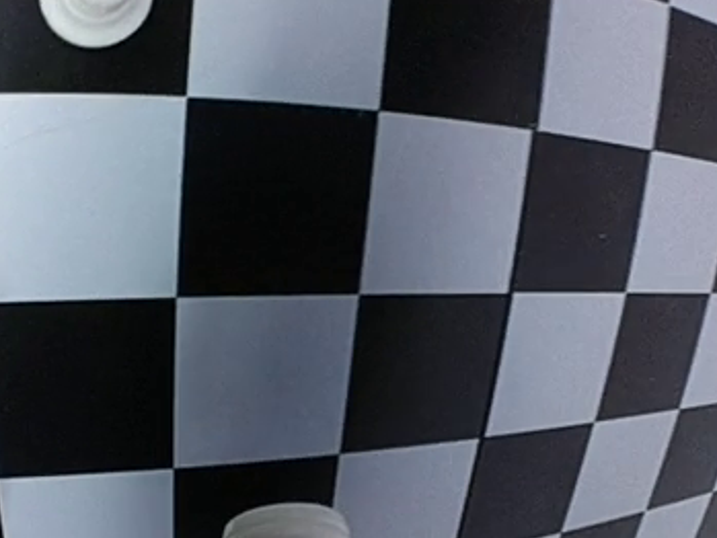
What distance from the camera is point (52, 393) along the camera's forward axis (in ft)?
0.341

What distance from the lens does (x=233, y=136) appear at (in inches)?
4.15

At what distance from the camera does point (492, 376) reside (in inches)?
5.46

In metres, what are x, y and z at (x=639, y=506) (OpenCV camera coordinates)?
(0.078, 0.063, 0.174)

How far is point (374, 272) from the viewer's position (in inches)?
4.78

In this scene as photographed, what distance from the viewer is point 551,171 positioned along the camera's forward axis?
0.131m

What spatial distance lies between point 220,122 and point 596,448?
115 mm

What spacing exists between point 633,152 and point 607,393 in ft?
0.180

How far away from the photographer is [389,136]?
0.116m

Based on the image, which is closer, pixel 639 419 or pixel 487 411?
pixel 487 411

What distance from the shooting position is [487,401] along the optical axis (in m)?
0.140

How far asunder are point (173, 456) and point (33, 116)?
0.201 ft

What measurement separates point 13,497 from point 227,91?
76 millimetres

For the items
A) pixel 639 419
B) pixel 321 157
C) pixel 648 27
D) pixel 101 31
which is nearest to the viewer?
pixel 101 31

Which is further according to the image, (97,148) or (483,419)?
(483,419)

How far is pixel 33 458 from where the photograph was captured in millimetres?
105

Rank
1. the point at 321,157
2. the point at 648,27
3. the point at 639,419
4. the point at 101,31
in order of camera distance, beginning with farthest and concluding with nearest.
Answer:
the point at 639,419 → the point at 648,27 → the point at 321,157 → the point at 101,31

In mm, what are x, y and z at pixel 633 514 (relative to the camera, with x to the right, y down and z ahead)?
(76, 65, 174)

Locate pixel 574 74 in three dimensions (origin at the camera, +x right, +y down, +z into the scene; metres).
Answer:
(0.041, -0.037, 0.127)

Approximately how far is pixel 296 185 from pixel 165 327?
3.1 cm

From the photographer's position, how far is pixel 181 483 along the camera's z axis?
0.118 meters

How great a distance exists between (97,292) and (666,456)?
5.86 inches
